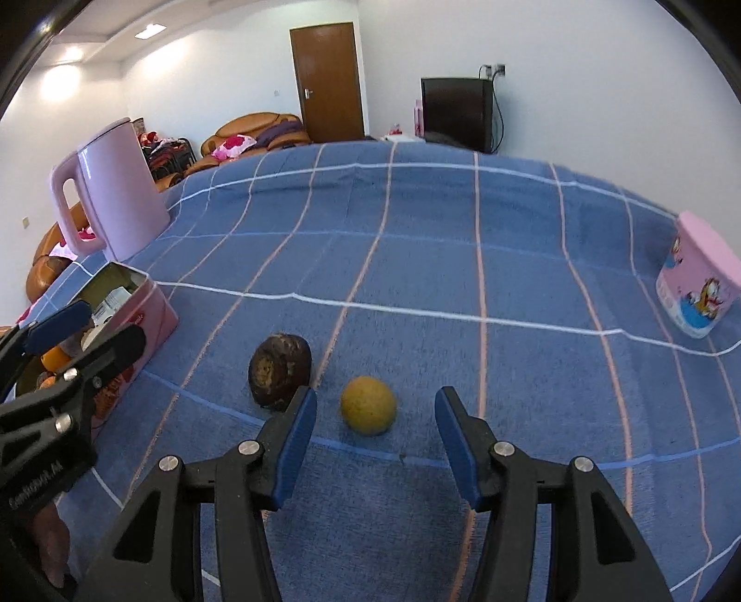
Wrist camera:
**Before I do anything, I need to know how wide the small yellow fruit at (x=368, y=405) is.**
1.0 in

**Roughly how far is the blue cloth at (x=463, y=260) from the small yellow fruit at (x=368, y=405) in the actual scene?
Options: 5.8 in | 12.8 in**
5.8 in

**Report the depth value at the small yellow fruit at (x=368, y=405).
Options: 2.3 in | 1.1 in | 4.7 in**
4.7 in

**Tell which is farther away: the dark fruit at (x=279, y=371) or the blue cloth at (x=463, y=260).
Options: the dark fruit | the blue cloth**
the blue cloth

